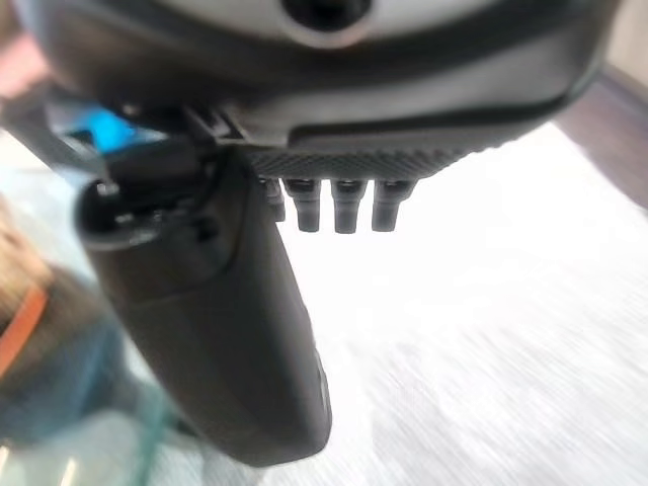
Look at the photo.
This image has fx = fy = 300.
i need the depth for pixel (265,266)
I'd estimate 2.5 inches.

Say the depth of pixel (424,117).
2.4 inches.

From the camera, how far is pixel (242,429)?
Looks like 3.0 inches.

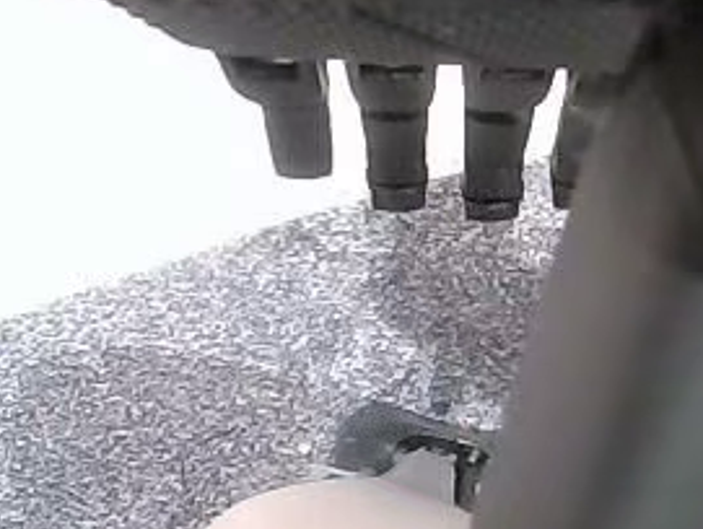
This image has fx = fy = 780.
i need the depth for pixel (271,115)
I'd estimate 7.2 inches.

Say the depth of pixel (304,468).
19.3 inches.

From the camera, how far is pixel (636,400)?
Looks like 2.2 inches.

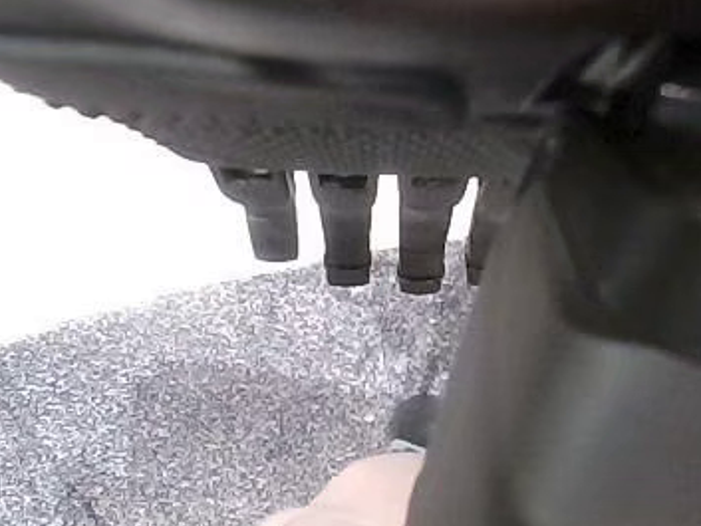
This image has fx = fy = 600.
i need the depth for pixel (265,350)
I'd estimate 20.1 inches.

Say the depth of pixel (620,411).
2.0 inches.

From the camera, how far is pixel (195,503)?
Looks like 19.3 inches.

